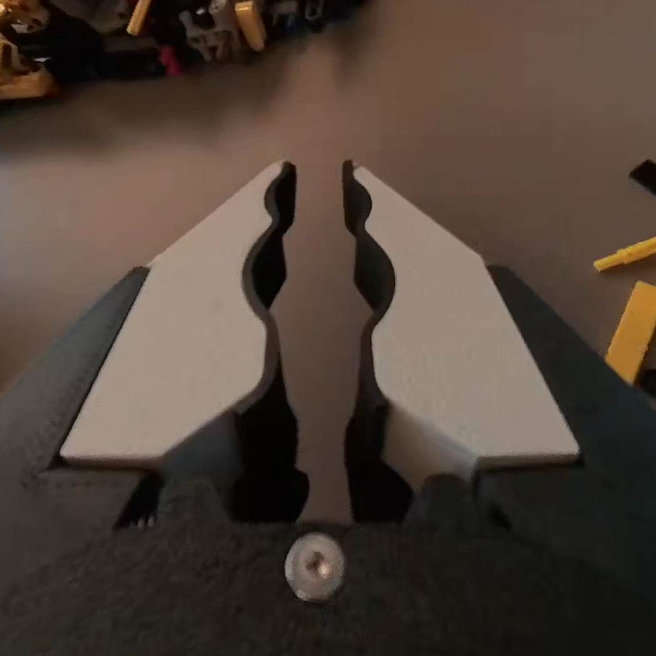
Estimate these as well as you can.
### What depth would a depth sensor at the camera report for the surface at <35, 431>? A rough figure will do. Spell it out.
seven centimetres

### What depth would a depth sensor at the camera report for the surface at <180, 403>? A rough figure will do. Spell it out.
seven centimetres

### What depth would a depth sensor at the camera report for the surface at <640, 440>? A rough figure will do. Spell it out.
seven centimetres

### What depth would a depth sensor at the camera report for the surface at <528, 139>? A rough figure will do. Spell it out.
eighteen centimetres

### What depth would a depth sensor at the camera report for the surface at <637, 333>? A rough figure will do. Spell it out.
fifteen centimetres

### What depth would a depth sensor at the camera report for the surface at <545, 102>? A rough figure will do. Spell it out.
eighteen centimetres

